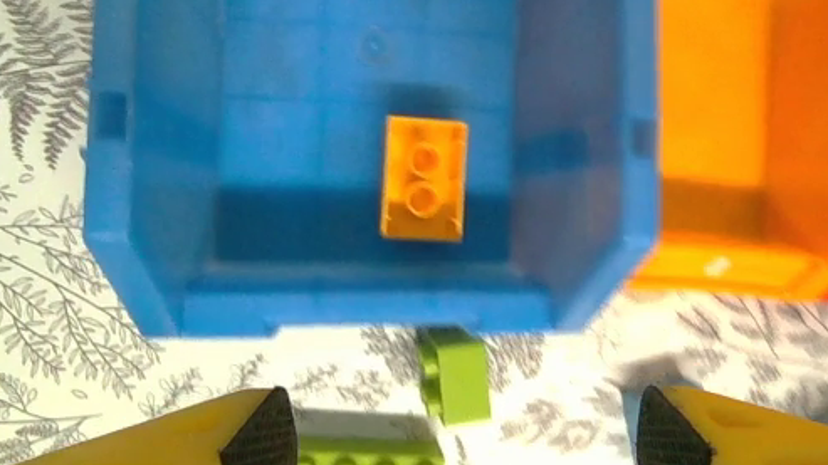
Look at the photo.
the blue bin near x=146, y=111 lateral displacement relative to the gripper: 83 mm left
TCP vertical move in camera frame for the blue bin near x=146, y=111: Up
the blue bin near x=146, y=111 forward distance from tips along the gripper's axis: 93 mm
